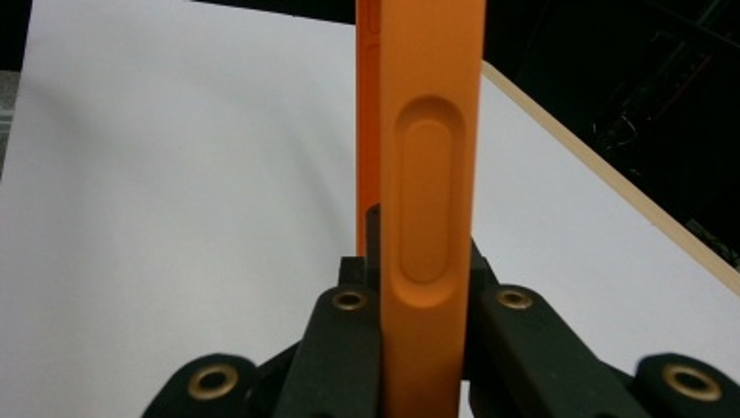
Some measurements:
Estimate the camera's range to the case at (x=428, y=173). Give it in cm. Answer in a sentence. By my estimate, the case at (x=428, y=173) is 5.8cm from the camera.
Estimate the camera's range to the point at (x=672, y=56). Give it in cm. Answer in a sentence. By my estimate, the point at (x=672, y=56) is 161.9cm from the camera.
Estimate the camera's range to the point at (x=440, y=390). Give it in cm. Answer in a sentence. By my estimate, the point at (x=440, y=390) is 6.8cm from the camera.
Estimate the camera's range to the point at (x=23, y=213). Give it in cm. Answer in a sentence. By my estimate, the point at (x=23, y=213) is 21.1cm from the camera.
Estimate the camera's range to the point at (x=194, y=213). Give it in cm. Answer in a sentence. By my estimate, the point at (x=194, y=213) is 24.4cm from the camera.
